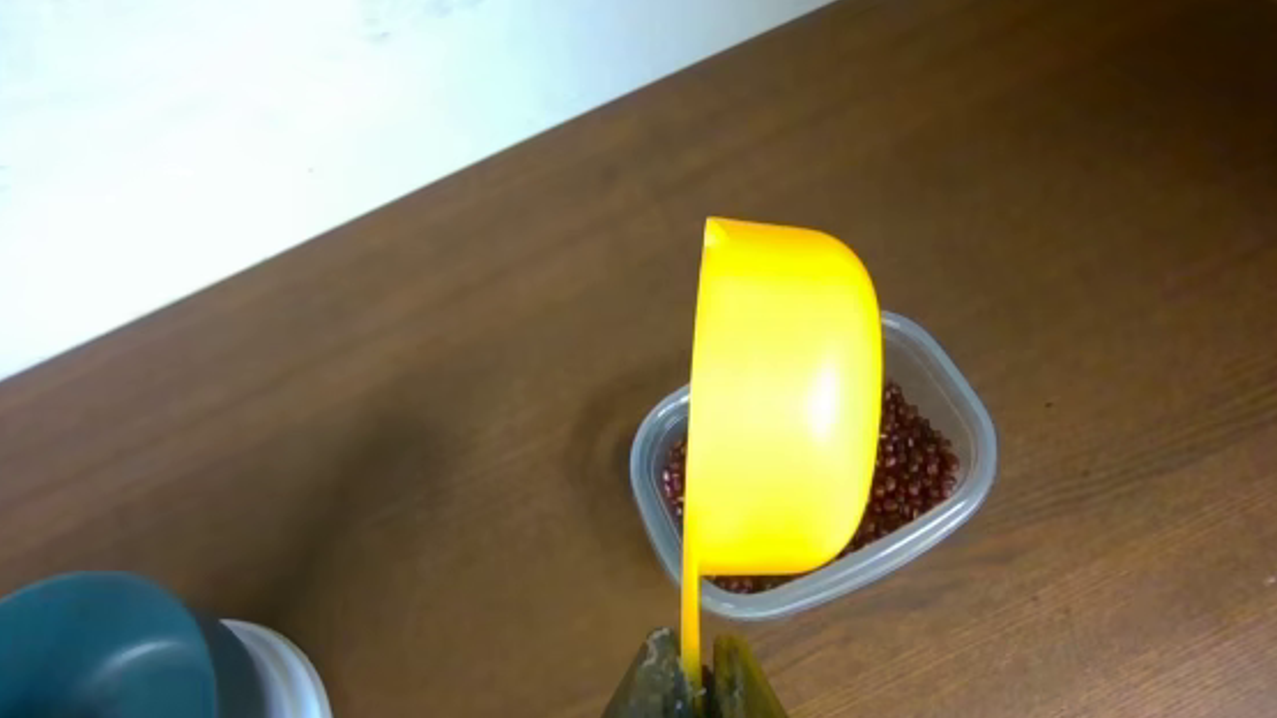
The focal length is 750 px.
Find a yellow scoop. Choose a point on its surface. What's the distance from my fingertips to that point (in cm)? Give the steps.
Where the fingertips would meet: at (703, 668), depth ~ 9.5 cm
Yellow scoop: at (785, 357), depth ~ 9.9 cm
Forward = object depth - fingertip depth = 9.9 - 9.5 = 0.4 cm
Right of the fingertips ~ 1.1 cm
Down from the fingertips ~ -4.0 cm
Total distance = sqrt(forward**2 + right**2 + down**2) = sqrt(0.4**2 + 1.1**2 + (-4.0)**2) = 4.2 cm
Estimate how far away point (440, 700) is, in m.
0.391
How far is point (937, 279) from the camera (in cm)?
45.8
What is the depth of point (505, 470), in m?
0.446
